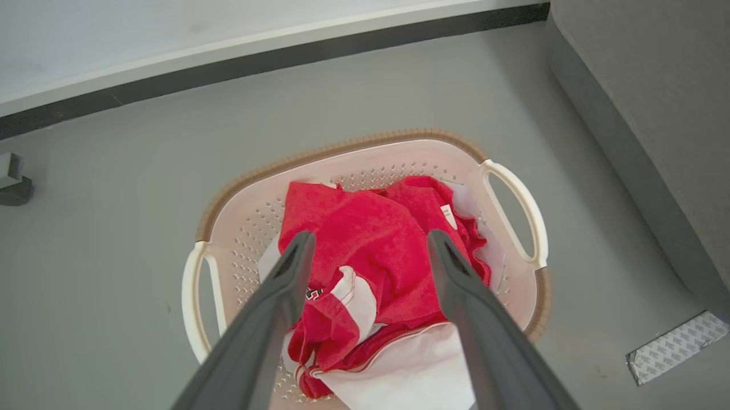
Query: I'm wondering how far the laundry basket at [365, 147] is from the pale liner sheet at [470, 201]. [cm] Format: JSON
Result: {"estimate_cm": 13.6}
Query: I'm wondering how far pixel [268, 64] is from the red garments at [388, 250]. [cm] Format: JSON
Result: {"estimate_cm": 44.0}
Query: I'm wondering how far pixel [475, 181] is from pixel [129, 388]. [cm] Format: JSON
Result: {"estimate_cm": 49.6}
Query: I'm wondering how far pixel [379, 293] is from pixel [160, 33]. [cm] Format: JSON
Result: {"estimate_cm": 50.0}
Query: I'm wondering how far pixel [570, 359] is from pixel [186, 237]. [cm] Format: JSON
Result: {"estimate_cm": 56.1}
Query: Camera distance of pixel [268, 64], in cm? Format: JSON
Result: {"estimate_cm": 50.1}
